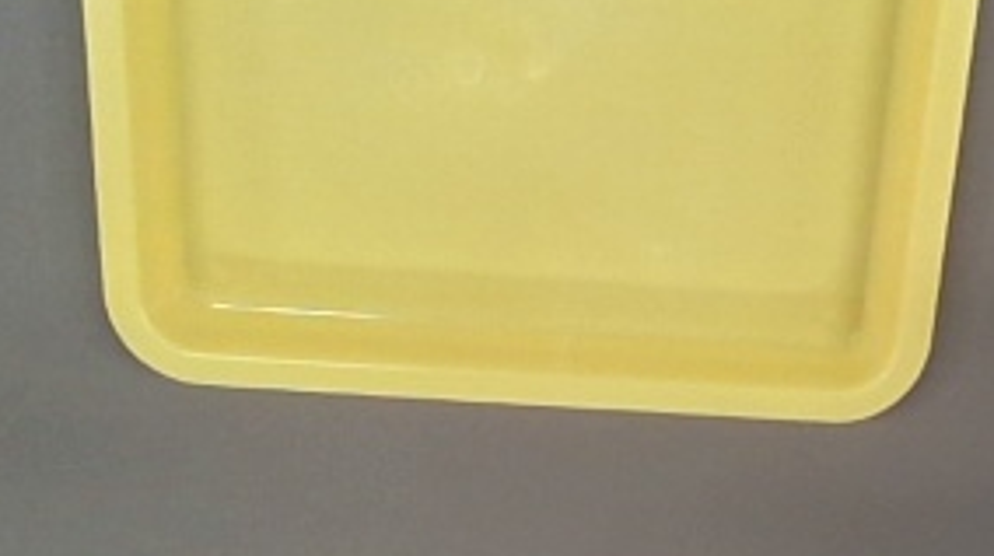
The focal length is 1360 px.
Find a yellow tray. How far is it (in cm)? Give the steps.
Location: (526, 43)
Edge pixels: (86, 14), (965, 92)
Size in the image = √((965 - 86)² + (92 - 14)²) = 882 px
Physical size ≈ 33.2 cm
Depth = focal length × physical size / size in the image = 1360 × 33.2 / 882 = 51.2 cm
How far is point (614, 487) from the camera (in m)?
0.602
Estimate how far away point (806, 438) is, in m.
0.597
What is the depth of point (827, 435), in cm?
59.7
